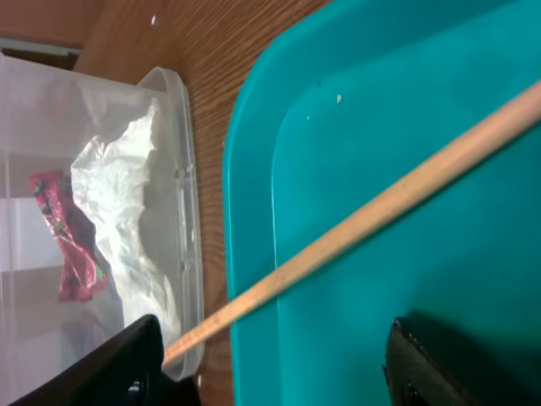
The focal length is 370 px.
the spot at 21,203 depth estimate: 16.7 centimetres
lens-to-spot at 131,274 distance: 22.2 centimetres
3D dist the spot at 49,360 to the spot at 275,116: 15.5 centimetres
deeper object, the spot at 237,132 vs the spot at 340,315: The spot at 237,132
depth reading for the spot at 531,205: 8.0 centimetres
est. distance the spot at 237,132 to the spot at 340,315: 8.1 centimetres
the spot at 275,116 camera distance: 14.6 centimetres
